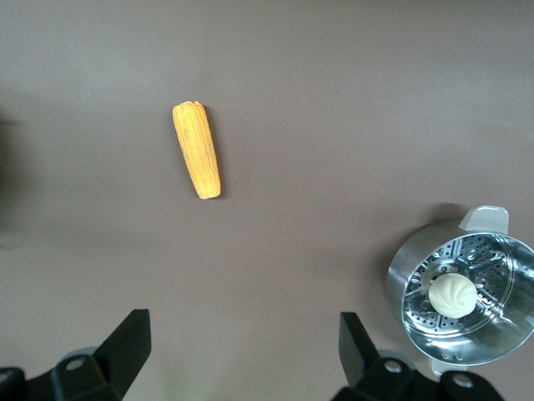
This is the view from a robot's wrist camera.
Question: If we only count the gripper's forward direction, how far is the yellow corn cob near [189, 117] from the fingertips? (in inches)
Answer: 13.6 inches

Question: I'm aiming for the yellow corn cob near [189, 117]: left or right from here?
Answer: left

